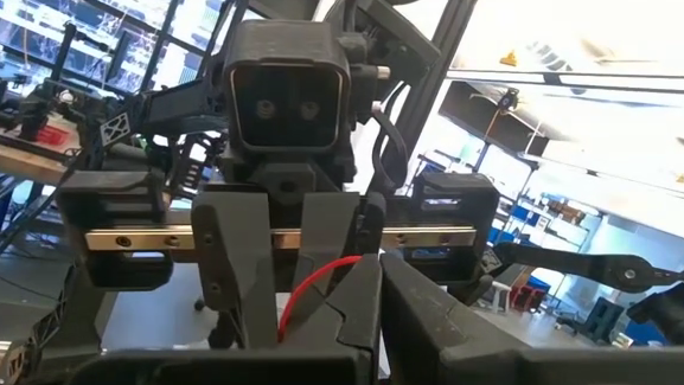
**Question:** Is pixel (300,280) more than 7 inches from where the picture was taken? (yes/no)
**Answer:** No.

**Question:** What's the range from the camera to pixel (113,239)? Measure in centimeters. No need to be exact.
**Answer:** Maybe 16 centimeters.

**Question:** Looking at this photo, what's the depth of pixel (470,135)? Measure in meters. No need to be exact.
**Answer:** It's roughly 5.15 meters from the lens.

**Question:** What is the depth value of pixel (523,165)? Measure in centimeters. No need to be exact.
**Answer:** Pixel (523,165) sits about 517 centimeters away.

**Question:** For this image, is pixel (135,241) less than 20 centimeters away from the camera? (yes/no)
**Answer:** Yes.

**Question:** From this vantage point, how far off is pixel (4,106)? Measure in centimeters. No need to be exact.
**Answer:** Pixel (4,106) sits about 168 centimeters away.

